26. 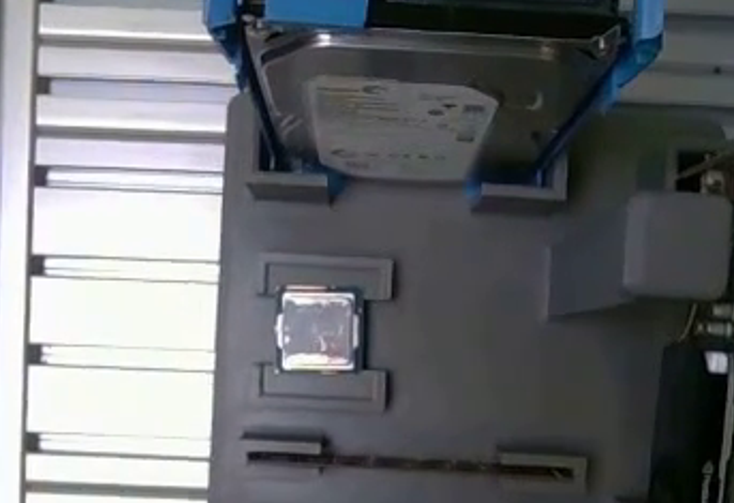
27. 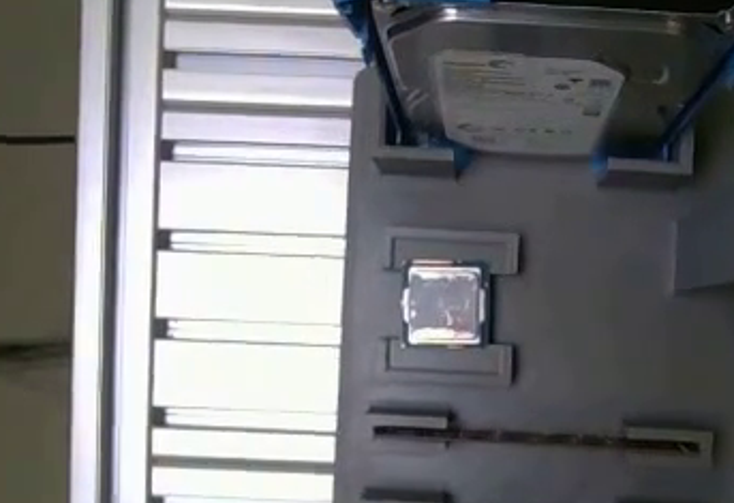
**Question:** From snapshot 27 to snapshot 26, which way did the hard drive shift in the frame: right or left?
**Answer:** left

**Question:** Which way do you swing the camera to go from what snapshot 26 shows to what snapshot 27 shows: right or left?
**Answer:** left

